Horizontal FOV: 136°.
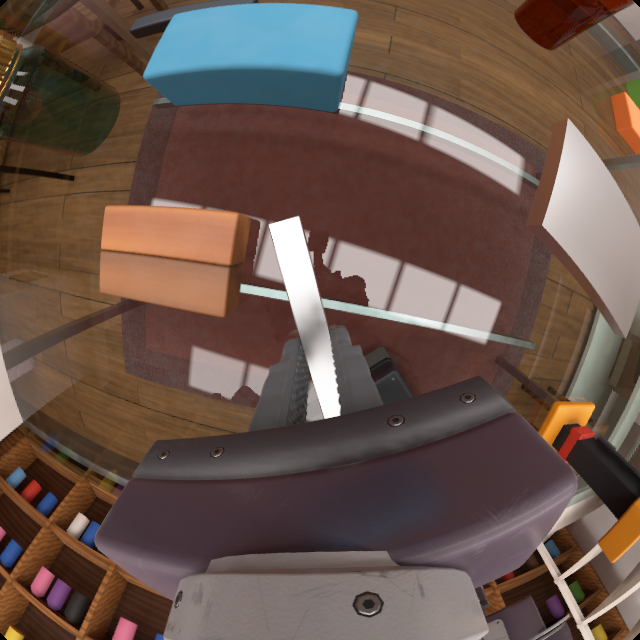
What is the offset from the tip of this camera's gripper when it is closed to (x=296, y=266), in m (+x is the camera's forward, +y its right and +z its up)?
(-0.022, -0.014, 0.053)

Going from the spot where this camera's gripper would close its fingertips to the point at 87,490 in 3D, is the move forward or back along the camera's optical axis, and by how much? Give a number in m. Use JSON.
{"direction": "forward", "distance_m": 0.992}

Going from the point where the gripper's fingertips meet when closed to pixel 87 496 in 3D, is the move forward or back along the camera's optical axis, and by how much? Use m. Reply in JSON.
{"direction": "forward", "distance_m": 0.975}

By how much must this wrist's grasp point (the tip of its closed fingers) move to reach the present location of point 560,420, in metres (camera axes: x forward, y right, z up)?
(0.014, 0.266, -0.091)

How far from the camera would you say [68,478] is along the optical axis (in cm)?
124.5

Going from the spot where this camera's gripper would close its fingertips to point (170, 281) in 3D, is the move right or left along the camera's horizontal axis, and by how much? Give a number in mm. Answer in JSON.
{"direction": "left", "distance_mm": 87}

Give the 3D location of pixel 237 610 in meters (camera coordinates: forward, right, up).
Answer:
(0.019, -0.011, -0.038)

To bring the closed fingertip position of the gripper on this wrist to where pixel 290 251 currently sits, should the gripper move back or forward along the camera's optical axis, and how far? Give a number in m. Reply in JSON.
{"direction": "back", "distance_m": 0.025}

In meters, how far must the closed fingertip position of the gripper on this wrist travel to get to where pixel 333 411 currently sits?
0.05

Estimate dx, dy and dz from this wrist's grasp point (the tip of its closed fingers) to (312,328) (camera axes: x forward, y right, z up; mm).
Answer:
(-11, -4, 15)

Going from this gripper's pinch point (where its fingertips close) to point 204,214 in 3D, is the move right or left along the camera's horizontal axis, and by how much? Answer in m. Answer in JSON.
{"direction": "left", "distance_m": 0.063}

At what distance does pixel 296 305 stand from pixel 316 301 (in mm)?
13

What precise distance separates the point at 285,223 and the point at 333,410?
0.438 feet

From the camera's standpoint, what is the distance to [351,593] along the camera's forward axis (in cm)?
2.2

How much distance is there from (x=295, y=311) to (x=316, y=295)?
1.7 cm

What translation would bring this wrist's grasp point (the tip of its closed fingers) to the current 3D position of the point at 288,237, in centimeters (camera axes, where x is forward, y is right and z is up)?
(-2.7, -1.9, 7.0)

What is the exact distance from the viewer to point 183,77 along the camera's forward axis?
9.5 cm

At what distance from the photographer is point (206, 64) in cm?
8.8

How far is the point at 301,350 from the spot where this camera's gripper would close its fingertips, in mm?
20

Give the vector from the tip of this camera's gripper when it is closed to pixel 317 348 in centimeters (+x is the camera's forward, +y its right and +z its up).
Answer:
(-0.8, -0.1, 0.1)
